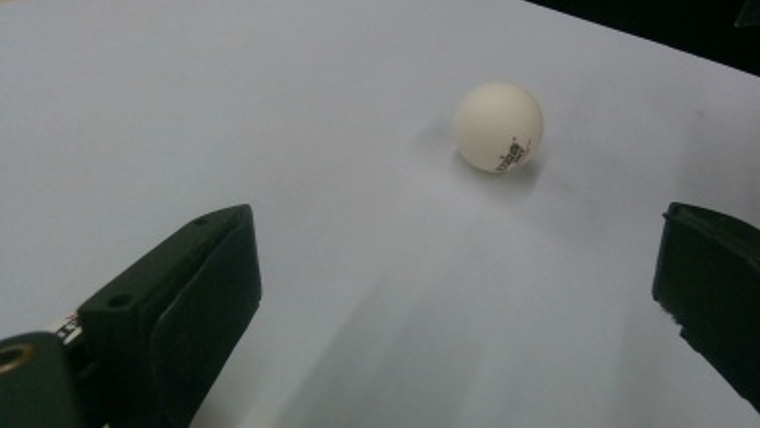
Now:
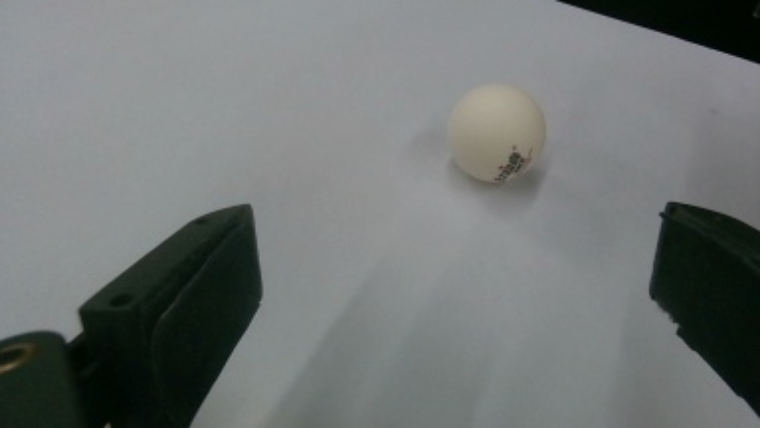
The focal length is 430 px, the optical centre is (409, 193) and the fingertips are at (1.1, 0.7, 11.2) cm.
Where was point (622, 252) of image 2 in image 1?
[616, 240]
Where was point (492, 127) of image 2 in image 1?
[495, 121]
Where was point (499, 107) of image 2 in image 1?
[501, 103]
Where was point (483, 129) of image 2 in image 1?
[486, 122]
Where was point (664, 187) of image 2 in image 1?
[655, 182]
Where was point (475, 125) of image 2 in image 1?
[479, 119]
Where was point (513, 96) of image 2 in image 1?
[514, 92]
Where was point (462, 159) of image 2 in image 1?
[466, 150]
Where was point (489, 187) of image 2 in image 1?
[491, 177]
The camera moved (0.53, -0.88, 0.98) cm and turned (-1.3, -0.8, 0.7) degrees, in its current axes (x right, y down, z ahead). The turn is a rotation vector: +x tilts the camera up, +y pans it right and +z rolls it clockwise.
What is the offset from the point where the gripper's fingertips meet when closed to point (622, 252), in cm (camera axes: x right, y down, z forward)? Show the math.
In image 1: (616, 240)
Lens distortion: small
Corrected for the turn = (616, 240) rotated by (1.3, 0.8, -0.7) degrees = (623, 228)
Parallax in y = 228 − 252 = -24 px
Pixels from centre = 228 − 193 = 35 px
Depth = (focal length × move down − pixels from centre × move ahead) / parallax = (430 × (-0.88) − 35 × 0.98) / (-24) = (-378.4 − 34.3) / (-24) = -412.7 / (-24) = 17.2 cm
Right of the camera = (x − centre x) × depth / focal length = (622 − 409) × 17.2 / 430 = 8.5 cm
Down from the camera = (y − centre y) × depth / focal length = (252 − 193) × 17.2 / 430 = 2.4 cm
From the fingertips = (right, down, depth) − fingertips = (8.5, 2.4, 17.2) − (1.1, 0.7, 11.2) = (7.4, 1.7, 6.0) cm
Would the fingertips close on that exact spot? no
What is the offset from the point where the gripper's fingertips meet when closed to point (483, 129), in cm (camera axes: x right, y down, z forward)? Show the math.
In image 1: (486, 122)
Lens distortion: small
Corrected for the turn = (486, 122) rotated by (1.3, 0.8, -0.7) degrees = (492, 111)
Parallax in y = 111 − 129 = -18 px
Pixels from centre = 111 − 193 = -82 px
Depth = (focal length × move down − pixels from centre × move ahead) / parallax = (430 × (-0.88) − (-82) × 0.98) / (-18) = (-378.4 − (-80.36)) / (-18) = -298.04 / (-18) = 16.6 cm
Right of the camera = (x − centre x) × depth / focal length = (483 − 409) × 16.6 / 430 = 2.9 cm
Down from the camera = (y − centre y) × depth / focal length = (129 − 193) × 16.6 / 430 = -2.5 cm
From the fingertips = (right, down, depth) − fingertips = (2.9, -2.5, 16.6) − (1.1, 0.7, 11.2) = (1.8, -3.2, 5.4) cm
Would the fingertips close on that exact spot? no
